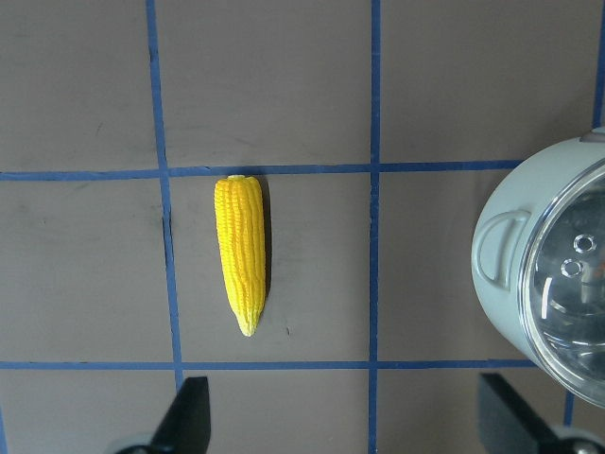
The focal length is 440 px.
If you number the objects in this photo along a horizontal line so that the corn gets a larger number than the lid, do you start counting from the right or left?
right
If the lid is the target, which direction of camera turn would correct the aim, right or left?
right
